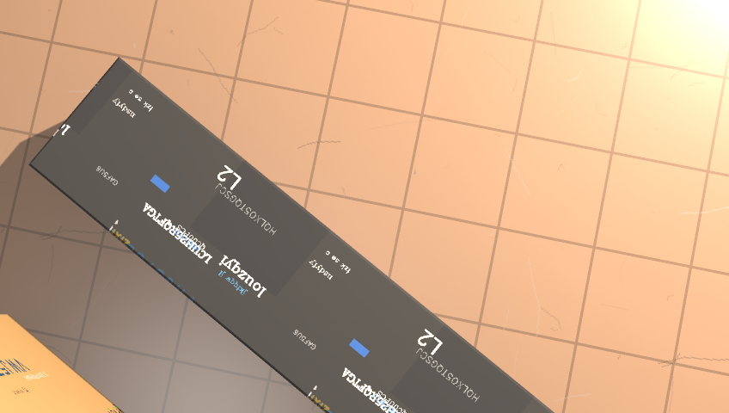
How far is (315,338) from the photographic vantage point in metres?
0.338

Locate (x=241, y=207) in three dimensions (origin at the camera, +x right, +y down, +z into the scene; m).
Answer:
(-0.038, 0.000, 0.343)

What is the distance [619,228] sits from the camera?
375mm

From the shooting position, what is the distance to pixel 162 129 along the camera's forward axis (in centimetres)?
34.6

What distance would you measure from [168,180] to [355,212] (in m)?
0.068

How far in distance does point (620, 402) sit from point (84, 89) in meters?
0.213

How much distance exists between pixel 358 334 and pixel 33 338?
0.380 ft

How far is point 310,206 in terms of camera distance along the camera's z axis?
1.243 feet

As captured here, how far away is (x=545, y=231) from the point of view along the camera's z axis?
1.232 feet

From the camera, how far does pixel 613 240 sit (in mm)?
375

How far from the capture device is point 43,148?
346 millimetres

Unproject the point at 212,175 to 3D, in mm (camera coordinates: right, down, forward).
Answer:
(-47, -10, 344)

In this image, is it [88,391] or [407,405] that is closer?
[407,405]

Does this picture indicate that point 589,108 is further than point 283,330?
Yes

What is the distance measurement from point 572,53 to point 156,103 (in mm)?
143

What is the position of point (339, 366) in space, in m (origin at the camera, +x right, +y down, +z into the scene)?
(-0.008, 0.049, 0.337)

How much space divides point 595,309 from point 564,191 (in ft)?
0.135

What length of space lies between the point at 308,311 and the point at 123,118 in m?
0.084

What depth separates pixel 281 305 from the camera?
1.114ft

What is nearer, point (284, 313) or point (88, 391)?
point (284, 313)

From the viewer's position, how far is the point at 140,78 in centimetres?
34.7
